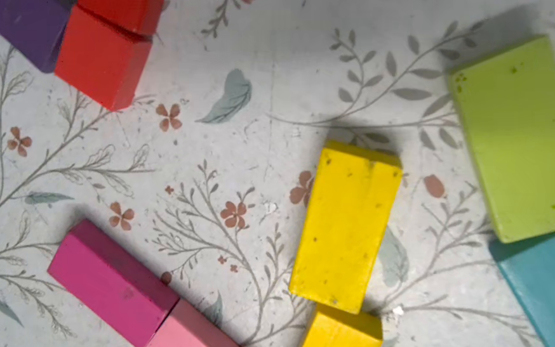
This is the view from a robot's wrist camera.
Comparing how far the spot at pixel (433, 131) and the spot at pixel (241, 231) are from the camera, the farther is the spot at pixel (241, 231).
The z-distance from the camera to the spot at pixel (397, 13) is 15.6 centimeters.
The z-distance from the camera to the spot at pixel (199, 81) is 17.7 centimeters.
